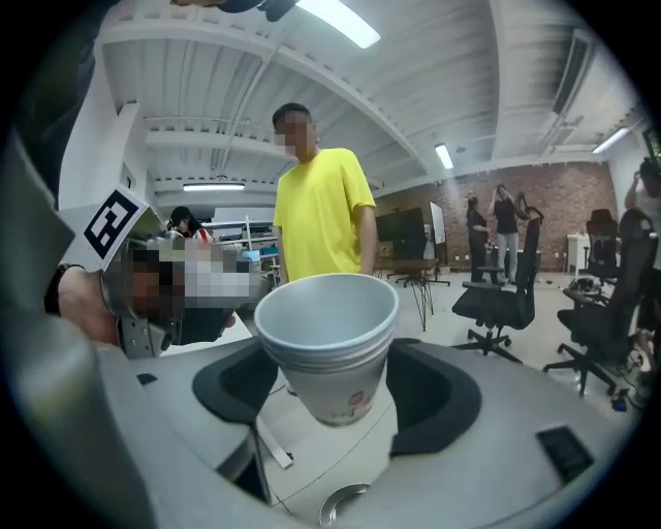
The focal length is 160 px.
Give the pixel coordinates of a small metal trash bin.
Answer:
(346,505)

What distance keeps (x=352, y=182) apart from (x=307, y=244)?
0.330m

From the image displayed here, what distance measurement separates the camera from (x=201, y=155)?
1885mm

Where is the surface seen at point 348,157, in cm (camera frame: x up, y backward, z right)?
(46.1, -62.4, 8.1)

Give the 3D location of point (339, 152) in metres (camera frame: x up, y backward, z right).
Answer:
(0.493, -0.629, 0.040)

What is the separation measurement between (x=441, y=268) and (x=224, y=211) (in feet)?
19.284

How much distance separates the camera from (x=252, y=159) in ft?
8.097

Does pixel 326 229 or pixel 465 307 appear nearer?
pixel 326 229

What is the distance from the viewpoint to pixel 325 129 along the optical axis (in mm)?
2021

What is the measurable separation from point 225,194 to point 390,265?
4014 mm

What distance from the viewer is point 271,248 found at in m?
3.692

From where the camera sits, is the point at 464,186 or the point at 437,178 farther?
the point at 437,178

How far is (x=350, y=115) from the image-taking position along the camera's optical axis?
173.5cm

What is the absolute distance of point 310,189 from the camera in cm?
65.1

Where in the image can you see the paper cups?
(328,335)

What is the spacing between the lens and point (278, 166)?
2944 millimetres

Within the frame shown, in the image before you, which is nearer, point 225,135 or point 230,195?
point 225,135

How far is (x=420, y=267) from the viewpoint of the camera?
1384mm

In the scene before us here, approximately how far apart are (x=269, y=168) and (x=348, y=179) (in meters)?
3.162
